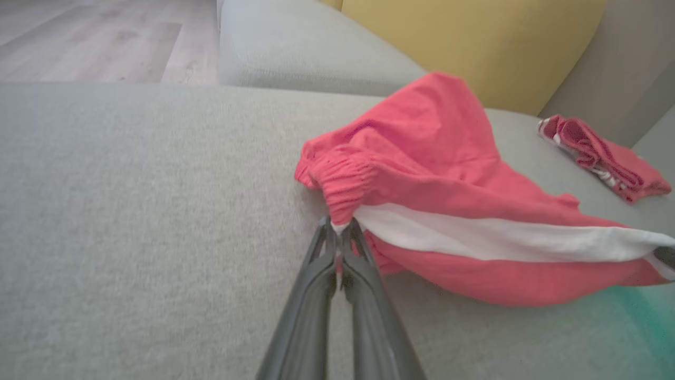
Question: Please compare the surface at (337, 199) and the surface at (479, 245) and say which is nearer to the camera.
Answer: The surface at (337, 199).

Question: 50 centimeters — is the surface at (145, 66) closer than that to the camera? Answer yes or no.
Answer: No.

Question: If I'm looking through this camera, how far away is the surface at (152, 306)? Give it in cm. Roughly is fine.
Answer: 12 centimeters.

